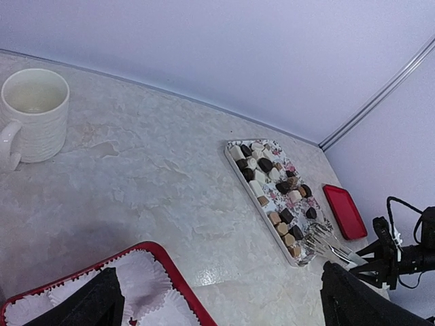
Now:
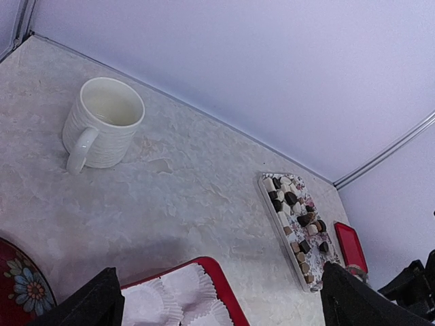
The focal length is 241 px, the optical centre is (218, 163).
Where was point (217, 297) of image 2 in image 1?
[172, 287]
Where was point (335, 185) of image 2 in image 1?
[321, 146]
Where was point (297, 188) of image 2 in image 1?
[273, 153]
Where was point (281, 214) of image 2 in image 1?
[253, 183]
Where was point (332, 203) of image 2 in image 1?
[318, 165]
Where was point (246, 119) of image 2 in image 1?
[205, 88]
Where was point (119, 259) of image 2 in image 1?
[62, 255]
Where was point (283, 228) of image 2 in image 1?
[257, 198]
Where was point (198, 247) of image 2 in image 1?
[152, 232]
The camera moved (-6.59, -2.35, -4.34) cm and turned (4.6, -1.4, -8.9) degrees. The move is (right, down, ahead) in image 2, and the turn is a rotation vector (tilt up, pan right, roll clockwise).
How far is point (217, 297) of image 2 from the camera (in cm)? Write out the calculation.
Same point in image 1: (172, 287)
Lens distortion: too large to triangulate
Depth by eye ≈ 27.6 cm
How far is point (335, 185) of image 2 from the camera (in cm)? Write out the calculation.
Same point in image 1: (321, 146)
Lens distortion: too large to triangulate
Depth by eye ≈ 96.3 cm
